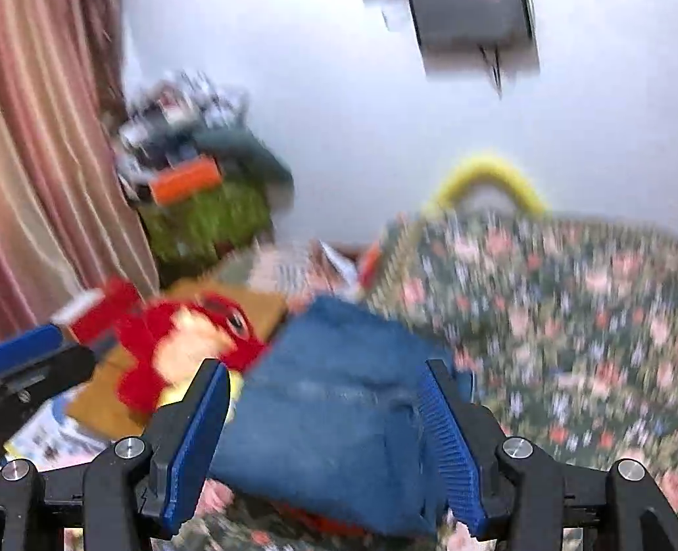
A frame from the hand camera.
farther from lens, the surface at (521, 340) or the surface at (216, 252):
the surface at (216, 252)
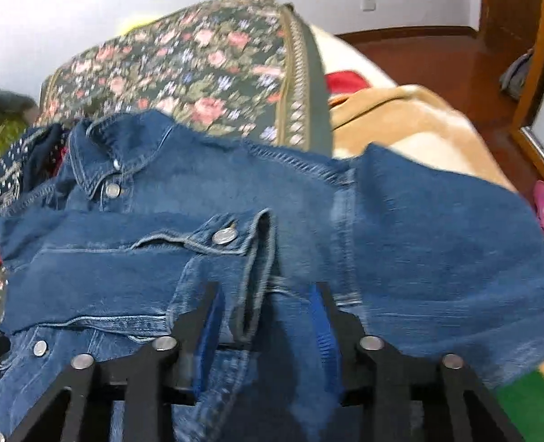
farther from lens, the surface at (442, 19) or the surface at (140, 73):
the surface at (442, 19)
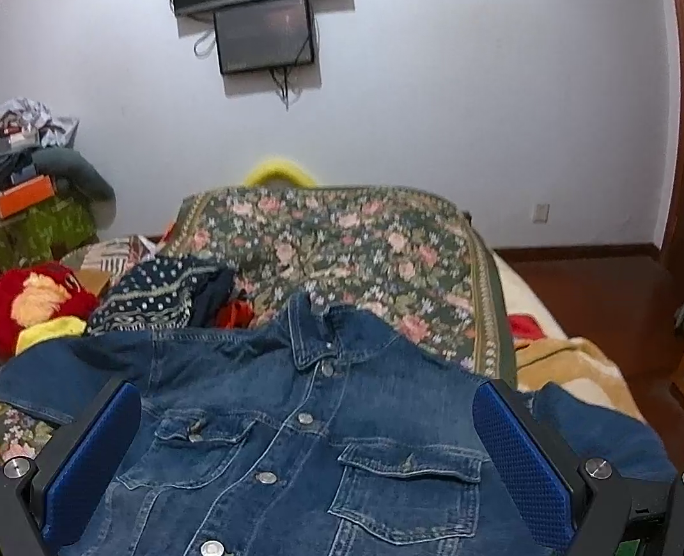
farther from lens, the surface at (396, 510) or the surface at (208, 103):
the surface at (208, 103)
